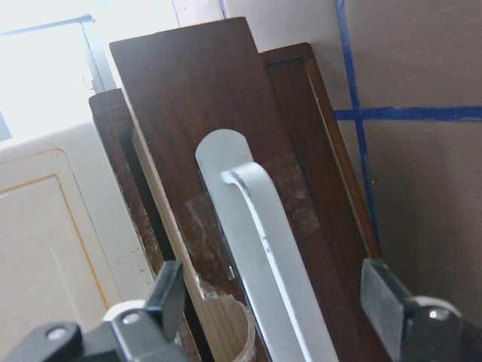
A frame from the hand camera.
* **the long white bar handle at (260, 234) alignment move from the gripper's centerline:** left by 0.2 inches / up by 0.5 inches
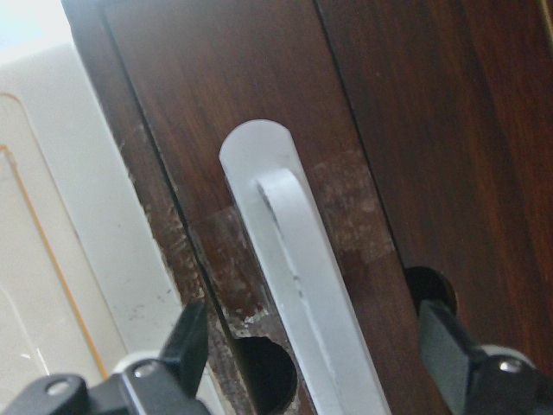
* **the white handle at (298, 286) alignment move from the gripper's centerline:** left by 0.2 inches / up by 0.6 inches
